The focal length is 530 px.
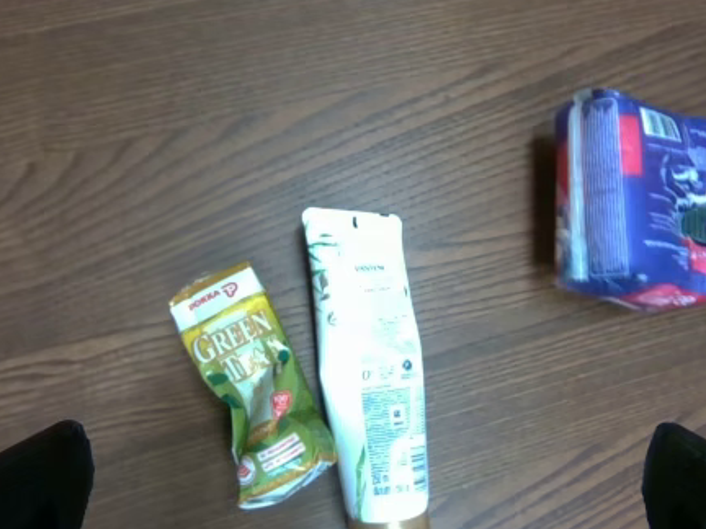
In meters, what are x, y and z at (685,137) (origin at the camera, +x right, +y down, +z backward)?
(0.212, -0.081, -0.333)

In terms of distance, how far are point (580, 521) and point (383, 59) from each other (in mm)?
349

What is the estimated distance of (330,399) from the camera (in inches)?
12.41

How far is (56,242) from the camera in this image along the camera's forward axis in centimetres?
34.0

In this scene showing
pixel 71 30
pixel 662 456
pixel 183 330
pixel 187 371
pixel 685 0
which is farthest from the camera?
pixel 685 0

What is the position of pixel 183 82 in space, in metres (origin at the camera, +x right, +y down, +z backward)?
(-0.116, -0.125, -0.364)

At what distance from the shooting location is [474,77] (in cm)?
39.0

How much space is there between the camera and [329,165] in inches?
14.47

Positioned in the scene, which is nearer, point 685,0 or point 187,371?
point 187,371

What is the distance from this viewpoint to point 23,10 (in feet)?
1.178

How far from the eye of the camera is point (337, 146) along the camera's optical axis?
0.370 m

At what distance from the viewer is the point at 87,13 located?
1.193ft

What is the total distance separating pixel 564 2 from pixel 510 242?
19.8cm

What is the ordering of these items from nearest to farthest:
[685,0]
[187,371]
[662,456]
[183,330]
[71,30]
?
[662,456] → [183,330] → [187,371] → [71,30] → [685,0]

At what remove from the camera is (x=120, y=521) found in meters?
0.321

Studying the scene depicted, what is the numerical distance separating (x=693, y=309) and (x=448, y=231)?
19.2 centimetres

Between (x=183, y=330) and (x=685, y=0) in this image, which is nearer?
(x=183, y=330)

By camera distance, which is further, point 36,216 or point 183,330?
point 36,216

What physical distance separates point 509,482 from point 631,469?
0.089 m

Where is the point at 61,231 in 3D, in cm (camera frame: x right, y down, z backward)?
(-18.7, -2.2, -34.1)

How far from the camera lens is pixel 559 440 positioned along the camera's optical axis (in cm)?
35.9

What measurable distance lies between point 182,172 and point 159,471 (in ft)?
0.628

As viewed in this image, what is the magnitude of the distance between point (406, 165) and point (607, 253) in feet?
0.472
